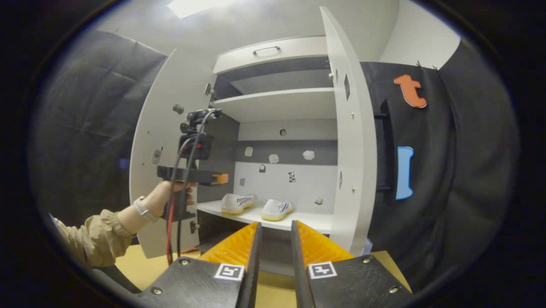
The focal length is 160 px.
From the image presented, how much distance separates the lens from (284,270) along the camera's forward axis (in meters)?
0.38

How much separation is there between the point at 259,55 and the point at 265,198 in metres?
0.69

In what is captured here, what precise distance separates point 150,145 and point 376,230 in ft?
3.34

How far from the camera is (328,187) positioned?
2.012 ft

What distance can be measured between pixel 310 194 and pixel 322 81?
554 mm

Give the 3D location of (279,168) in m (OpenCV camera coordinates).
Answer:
(0.031, 0.073, 0.692)

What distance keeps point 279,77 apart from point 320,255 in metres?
0.69

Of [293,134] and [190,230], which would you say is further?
[293,134]

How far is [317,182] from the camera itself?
63.2cm

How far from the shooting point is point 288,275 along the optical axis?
1.150 ft

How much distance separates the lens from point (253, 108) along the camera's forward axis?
594 mm

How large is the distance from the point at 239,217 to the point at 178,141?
0.32 m

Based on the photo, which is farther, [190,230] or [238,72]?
[238,72]

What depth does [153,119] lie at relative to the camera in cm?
33.2

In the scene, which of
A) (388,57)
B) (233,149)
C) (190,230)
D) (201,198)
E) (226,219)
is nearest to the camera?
(190,230)

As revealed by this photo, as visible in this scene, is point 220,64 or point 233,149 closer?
point 220,64

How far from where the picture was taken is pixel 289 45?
0.47 m

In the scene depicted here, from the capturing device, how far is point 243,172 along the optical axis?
0.75 m

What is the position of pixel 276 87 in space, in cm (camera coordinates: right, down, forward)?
(1.8, -35.6, 69.2)

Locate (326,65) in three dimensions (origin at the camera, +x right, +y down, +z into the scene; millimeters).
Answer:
(192, -368, 474)

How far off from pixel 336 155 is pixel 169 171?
58.9 centimetres

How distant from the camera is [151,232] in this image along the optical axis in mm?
292

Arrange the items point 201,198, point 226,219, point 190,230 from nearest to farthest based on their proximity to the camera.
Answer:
point 190,230 → point 201,198 → point 226,219
